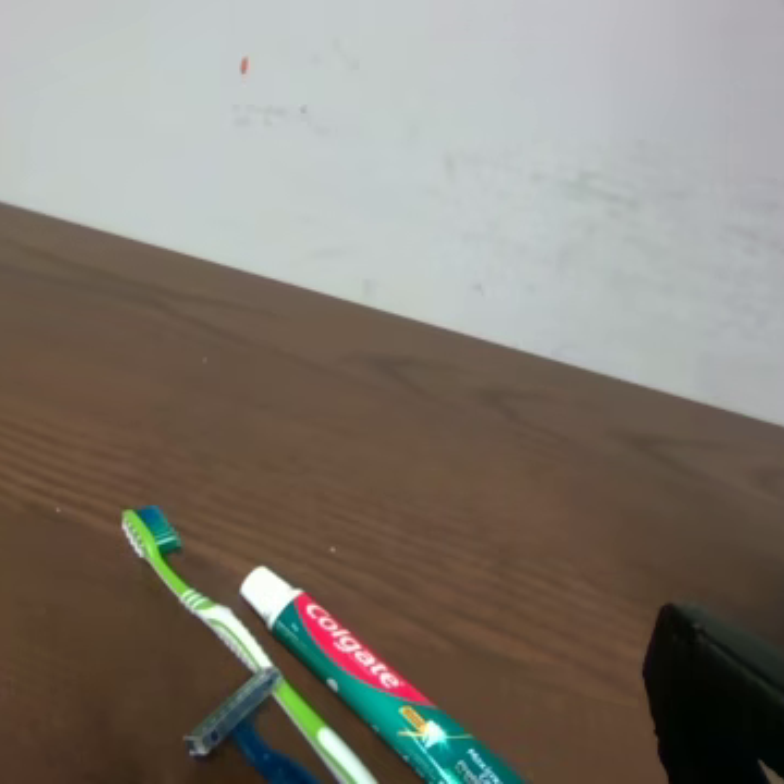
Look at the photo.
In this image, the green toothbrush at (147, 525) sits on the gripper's left.
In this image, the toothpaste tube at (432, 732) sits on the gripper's right.
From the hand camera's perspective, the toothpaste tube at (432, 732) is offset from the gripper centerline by 6 inches down.
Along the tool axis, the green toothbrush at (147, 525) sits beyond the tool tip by 8 inches.
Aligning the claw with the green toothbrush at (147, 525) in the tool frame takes 3 inches left and 5 inches down.
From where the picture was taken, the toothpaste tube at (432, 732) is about 10 inches away.
